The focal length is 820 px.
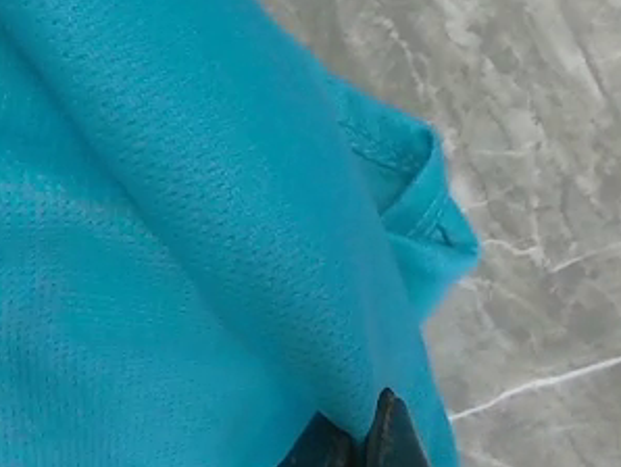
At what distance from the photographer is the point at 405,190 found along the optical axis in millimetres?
193

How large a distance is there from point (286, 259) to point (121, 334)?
0.167 feet

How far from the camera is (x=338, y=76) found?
0.189m

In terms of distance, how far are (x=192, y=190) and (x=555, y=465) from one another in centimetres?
14.4

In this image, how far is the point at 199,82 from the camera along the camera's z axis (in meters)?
0.132

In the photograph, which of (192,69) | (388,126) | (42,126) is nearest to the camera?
(192,69)

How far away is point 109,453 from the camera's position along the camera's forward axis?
0.562 feet

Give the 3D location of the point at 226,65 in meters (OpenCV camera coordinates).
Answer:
(-0.013, -0.027, 0.138)

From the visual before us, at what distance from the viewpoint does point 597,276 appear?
21.3cm

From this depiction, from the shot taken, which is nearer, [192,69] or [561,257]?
[192,69]

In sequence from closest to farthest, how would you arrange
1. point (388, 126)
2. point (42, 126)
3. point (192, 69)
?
point (192, 69) → point (42, 126) → point (388, 126)

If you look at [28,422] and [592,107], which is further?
[592,107]

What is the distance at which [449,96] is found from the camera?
0.195 m

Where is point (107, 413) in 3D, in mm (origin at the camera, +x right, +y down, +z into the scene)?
(-41, 37, 170)

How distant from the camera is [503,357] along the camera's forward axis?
21.1 centimetres

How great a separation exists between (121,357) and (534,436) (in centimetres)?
11.5

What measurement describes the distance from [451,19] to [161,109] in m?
0.089

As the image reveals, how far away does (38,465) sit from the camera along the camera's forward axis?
0.167m

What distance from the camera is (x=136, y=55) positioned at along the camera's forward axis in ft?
0.422

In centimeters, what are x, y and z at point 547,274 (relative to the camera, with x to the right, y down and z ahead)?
(6.2, 1.0, 20.9)

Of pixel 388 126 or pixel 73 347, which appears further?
pixel 388 126

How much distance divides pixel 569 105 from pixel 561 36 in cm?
1.7

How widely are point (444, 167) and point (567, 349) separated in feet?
0.206
